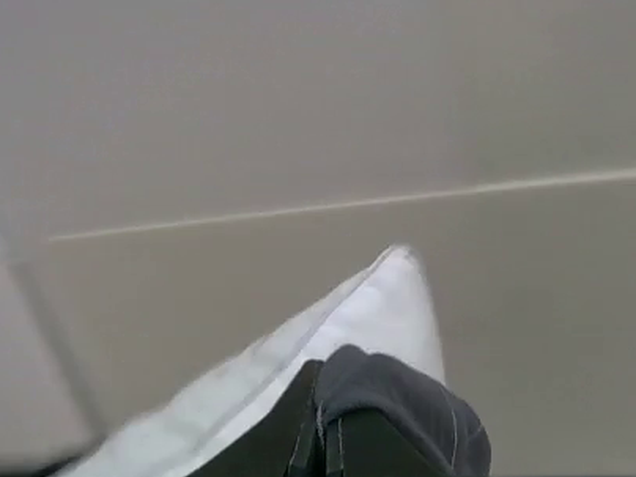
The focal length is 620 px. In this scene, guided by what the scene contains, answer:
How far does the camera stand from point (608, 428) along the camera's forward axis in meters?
0.618

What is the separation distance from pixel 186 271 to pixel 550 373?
1.460 ft

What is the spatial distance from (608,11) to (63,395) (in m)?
0.920

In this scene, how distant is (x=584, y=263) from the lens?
0.557 meters

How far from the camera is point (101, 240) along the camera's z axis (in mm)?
823

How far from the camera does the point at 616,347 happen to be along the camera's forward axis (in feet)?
1.889

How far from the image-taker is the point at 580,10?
499mm

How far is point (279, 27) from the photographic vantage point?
612 mm

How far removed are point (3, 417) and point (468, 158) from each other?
0.756 m

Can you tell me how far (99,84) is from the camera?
713 mm

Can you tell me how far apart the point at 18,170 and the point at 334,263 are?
44.2 cm

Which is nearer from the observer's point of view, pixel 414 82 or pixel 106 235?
pixel 414 82

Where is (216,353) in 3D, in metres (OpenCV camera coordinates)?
(-0.134, 0.153, 0.825)

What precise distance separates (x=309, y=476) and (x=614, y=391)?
610mm

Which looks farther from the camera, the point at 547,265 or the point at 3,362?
the point at 3,362

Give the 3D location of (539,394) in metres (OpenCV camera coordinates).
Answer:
(0.235, 0.165, 0.636)

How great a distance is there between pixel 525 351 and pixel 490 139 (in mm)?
220

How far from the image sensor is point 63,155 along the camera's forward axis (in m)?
0.783

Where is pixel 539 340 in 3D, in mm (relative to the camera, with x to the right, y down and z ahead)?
(223, 103, 609)

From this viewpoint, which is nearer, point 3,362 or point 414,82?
point 414,82

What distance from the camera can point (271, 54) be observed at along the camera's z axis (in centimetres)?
62.6
